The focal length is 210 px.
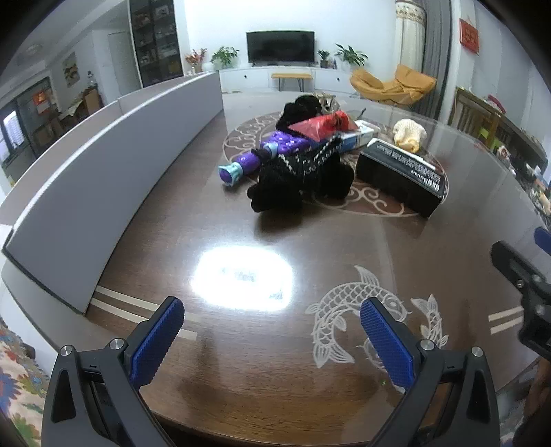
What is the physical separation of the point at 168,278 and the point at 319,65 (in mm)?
2999

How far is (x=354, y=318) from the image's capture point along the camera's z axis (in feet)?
0.445

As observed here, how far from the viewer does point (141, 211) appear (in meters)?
0.216

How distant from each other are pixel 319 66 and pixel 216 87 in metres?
2.664

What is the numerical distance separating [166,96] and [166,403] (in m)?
0.314

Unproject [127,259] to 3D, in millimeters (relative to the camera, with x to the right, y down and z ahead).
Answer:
(-139, 19, 175)

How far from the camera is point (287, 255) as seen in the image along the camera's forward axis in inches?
6.75

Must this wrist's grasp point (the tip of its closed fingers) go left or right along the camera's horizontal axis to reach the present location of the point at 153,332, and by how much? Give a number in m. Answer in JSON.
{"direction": "left", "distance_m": 0.050}

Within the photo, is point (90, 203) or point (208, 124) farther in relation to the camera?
point (208, 124)

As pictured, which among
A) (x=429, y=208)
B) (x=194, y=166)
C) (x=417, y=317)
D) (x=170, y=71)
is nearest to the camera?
(x=417, y=317)

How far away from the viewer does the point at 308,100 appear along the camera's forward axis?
266 mm

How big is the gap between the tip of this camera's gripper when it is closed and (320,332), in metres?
0.044

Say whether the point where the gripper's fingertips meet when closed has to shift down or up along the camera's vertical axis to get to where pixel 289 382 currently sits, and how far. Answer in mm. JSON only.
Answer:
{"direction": "down", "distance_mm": 55}

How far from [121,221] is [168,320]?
0.154 m

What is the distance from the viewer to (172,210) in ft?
0.700

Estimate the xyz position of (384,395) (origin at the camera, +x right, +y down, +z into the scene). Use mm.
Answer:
(76, 104, 98)

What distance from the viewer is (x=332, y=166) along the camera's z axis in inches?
7.34

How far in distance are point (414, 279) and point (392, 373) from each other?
11.3cm

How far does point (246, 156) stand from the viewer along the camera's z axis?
0.715 ft

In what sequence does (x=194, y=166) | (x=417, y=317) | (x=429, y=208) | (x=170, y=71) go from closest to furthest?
(x=417, y=317), (x=429, y=208), (x=194, y=166), (x=170, y=71)

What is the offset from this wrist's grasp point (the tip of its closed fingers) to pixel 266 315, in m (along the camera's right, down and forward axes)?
(-0.003, 0.018, 0.011)

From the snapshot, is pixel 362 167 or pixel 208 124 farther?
pixel 208 124

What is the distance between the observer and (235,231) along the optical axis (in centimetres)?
19.1

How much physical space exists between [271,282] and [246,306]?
1.04 inches

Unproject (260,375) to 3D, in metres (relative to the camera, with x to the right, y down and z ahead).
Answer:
(-0.006, 0.087, 0.116)

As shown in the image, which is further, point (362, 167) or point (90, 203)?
point (362, 167)

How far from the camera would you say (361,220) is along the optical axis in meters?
0.191
